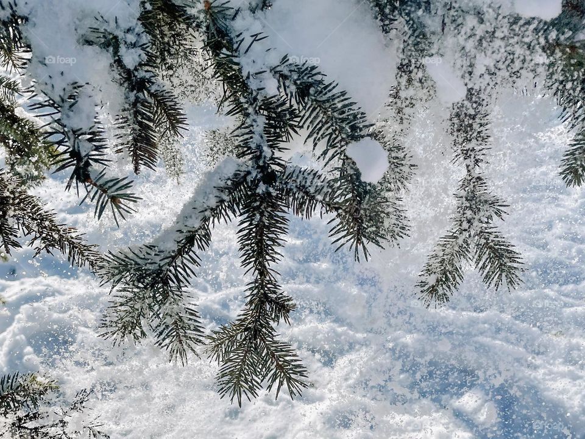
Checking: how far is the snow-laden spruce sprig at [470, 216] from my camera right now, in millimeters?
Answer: 572 millimeters.
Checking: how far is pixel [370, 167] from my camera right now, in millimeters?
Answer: 451 millimeters.
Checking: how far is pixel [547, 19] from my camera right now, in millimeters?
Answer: 494 millimeters.
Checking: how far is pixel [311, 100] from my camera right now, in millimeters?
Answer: 442 millimeters.
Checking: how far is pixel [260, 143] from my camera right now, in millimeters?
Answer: 451 millimeters.
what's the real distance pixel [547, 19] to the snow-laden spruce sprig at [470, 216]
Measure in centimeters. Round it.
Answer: About 21 centimeters apart.
